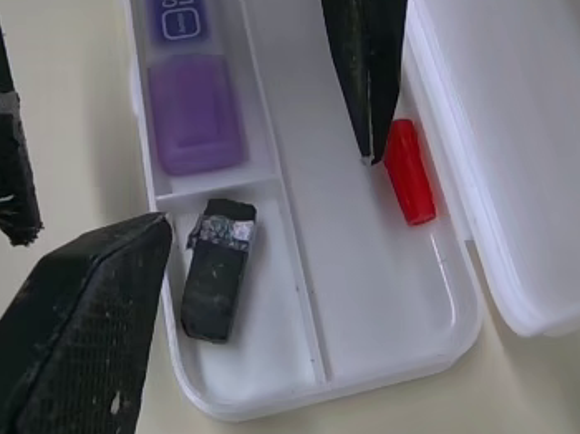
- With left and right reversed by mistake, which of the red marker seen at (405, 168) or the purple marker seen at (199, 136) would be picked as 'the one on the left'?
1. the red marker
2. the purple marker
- 1
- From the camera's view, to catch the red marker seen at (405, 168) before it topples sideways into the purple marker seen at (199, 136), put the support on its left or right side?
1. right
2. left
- 2
